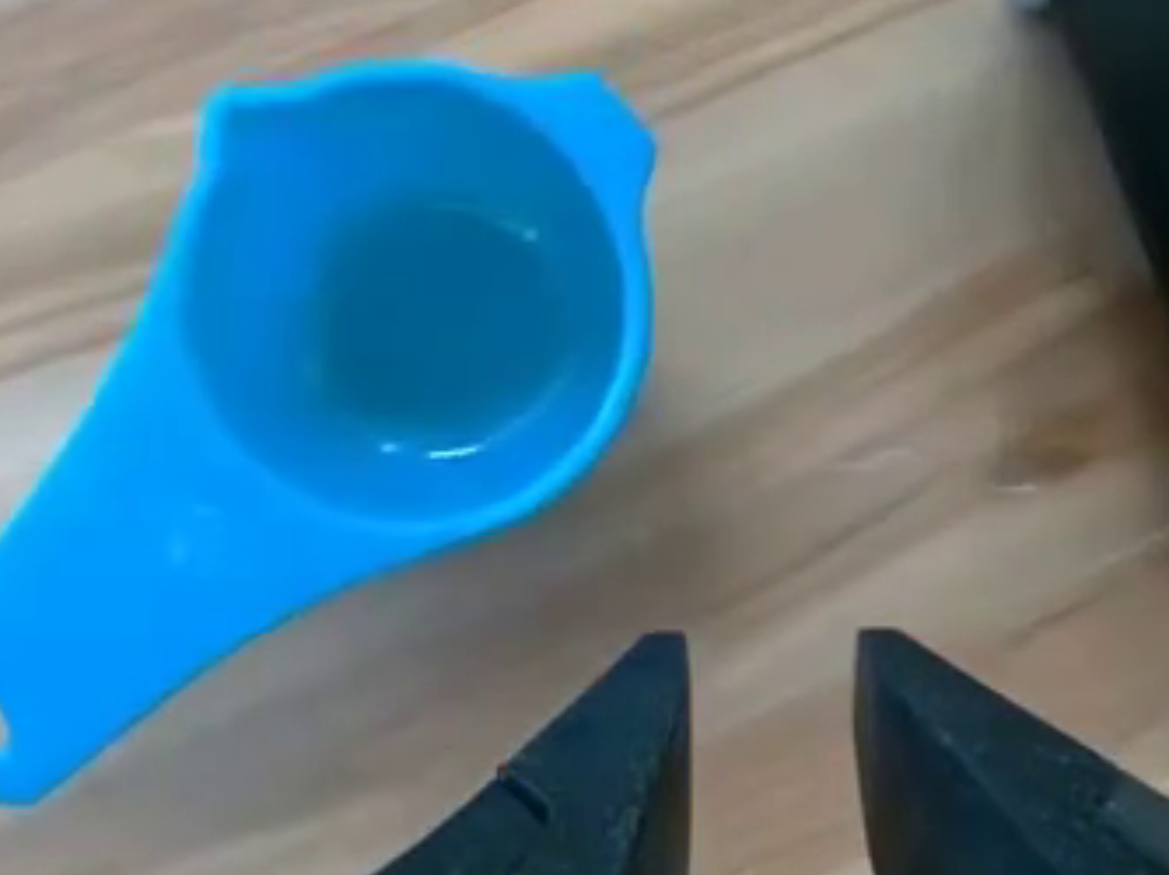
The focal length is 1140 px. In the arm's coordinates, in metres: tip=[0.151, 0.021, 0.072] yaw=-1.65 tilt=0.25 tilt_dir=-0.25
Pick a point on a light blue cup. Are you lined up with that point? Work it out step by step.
Light blue cup: at (379, 369)
Where the gripper would land: (711, 529)
Offset right in the picture ≈ -0.051 m
Offset up in the picture ≈ 0.029 m
Picture right, in the arm's axes = (cos(yaw), sin(yaw)) = (cos(-1.65), sin(-1.65)) = (-0.079, -0.997)
Picture up, in the arm's axes = (-sin(yaw), cos(yaw)) = (0.997, -0.079)
Move = offset right · picture right + offset up · picture up = -0.051 · (-0.079, -0.997) + 0.029 · (0.997, -0.079) = (0.033, 0.049) m
Target = tip + move = (0.151, 0.021) + (0.033, 0.049) = (0.184, 0.070) m
Distance to move = √(0.033² + 0.049²) = 0.059 m
Lined up (within 0.02 m)? 0.059 ≥ 0.02, so no
